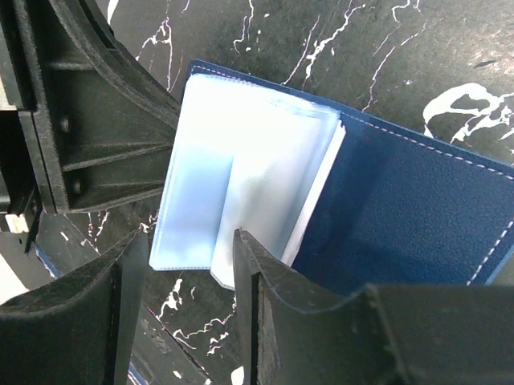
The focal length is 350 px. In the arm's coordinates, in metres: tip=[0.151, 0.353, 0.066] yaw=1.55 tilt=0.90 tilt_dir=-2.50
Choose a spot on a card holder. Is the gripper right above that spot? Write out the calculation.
Card holder: pixel (424, 216)
Going straight down, the gripper lands at: (197, 233)
Error right in the picture: about 0.082 m
Error up in the picture: about 0.013 m
Picture right, in the arm's axes = (cos(yaw), sin(yaw)) = (cos(1.55), sin(1.55)) = (0.021, 1.000)
Picture up, in the arm's axes = (-sin(yaw), cos(yaw)) = (-1.000, 0.021)
Move = error right * picture right + error up * picture up = 0.082 * (0.021, 1.000) + 0.013 * (-1.000, 0.021) = (-0.011, 0.082) m
Target = tip + move = (0.151, 0.353) + (-0.011, 0.082) = (0.140, 0.435) m
Distance to move = sqrt((-0.011)^2 + 0.082^2) = 0.083 m
Lined up (within 0.02 m)? 0.083 >= 0.02, so no
